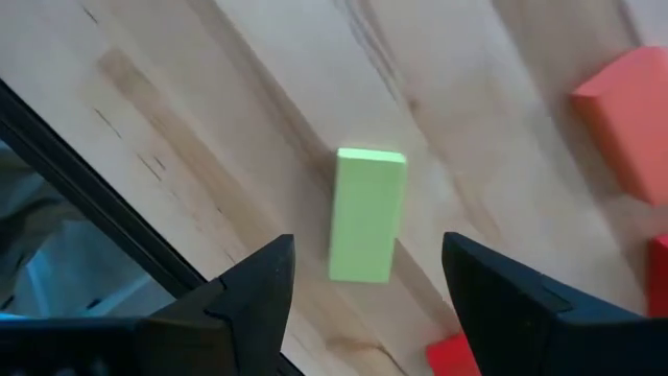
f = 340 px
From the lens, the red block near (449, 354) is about 18.8 cm away.
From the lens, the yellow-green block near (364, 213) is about 15.2 cm away.
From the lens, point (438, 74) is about 14.3 cm away.
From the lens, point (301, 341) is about 19.3 cm away.
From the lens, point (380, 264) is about 16.1 cm away.
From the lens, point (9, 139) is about 14.7 cm away.
